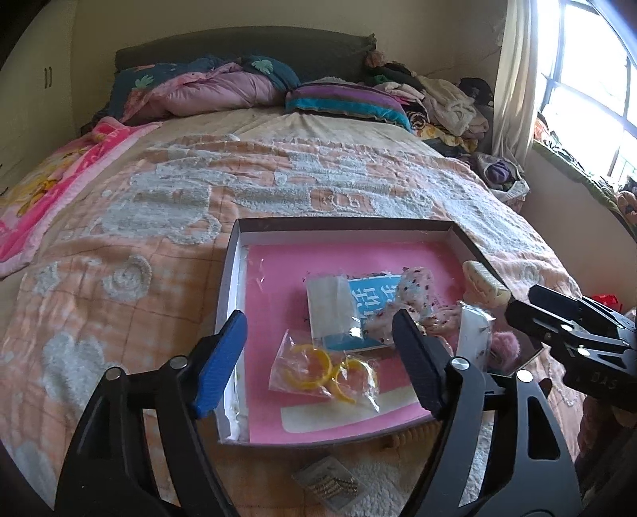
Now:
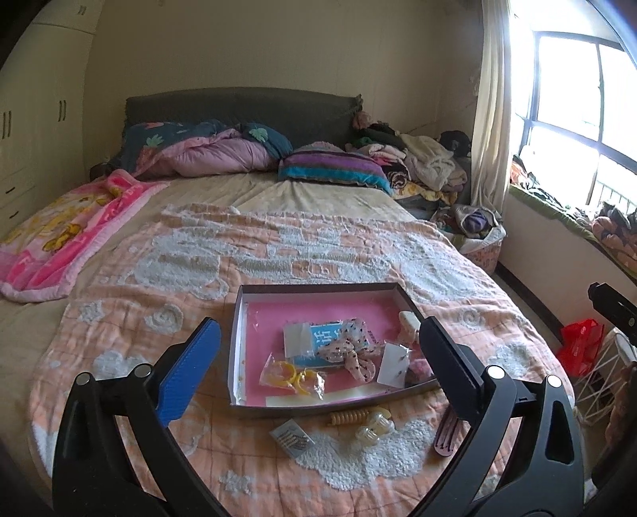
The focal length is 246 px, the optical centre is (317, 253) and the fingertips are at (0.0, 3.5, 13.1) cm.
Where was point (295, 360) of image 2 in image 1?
[329, 342]
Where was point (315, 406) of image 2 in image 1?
[368, 428]
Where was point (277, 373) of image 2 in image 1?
[299, 367]
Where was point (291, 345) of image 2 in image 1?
[321, 317]
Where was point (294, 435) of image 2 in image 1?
[336, 480]
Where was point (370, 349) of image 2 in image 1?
[441, 318]
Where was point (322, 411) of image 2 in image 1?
[380, 432]
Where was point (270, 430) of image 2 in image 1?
[294, 472]
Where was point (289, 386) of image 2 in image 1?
[321, 392]
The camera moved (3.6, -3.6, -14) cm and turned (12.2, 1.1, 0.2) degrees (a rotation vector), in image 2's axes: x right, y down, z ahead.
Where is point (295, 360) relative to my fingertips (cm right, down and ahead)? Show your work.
Match in image 1: (329, 342)
Lens distortion: too large to triangulate
Depth ≈ 31.0 cm
Right of the camera ≈ -3.0 cm
Down from the camera ≈ 14.6 cm
Offset = (right, down, depth) - fingertips = (-3.0, 14.6, 31.0) - (0.0, 3.5, 13.1) = (-3.0, 11.1, 17.9) cm
Would closing now pinch that exact spot? no
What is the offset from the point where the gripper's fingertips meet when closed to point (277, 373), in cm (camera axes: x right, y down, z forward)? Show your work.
Match in image 1: (299, 367)
Lens distortion: too large to triangulate
Depth ≈ 28.6 cm
Right of the camera ≈ -5.2 cm
Down from the camera ≈ 15.5 cm
Offset = (right, down, depth) - fingertips = (-5.2, 15.5, 28.6) - (0.0, 3.5, 13.1) = (-5.2, 12.0, 15.5) cm
Would closing now pinch that exact spot? no
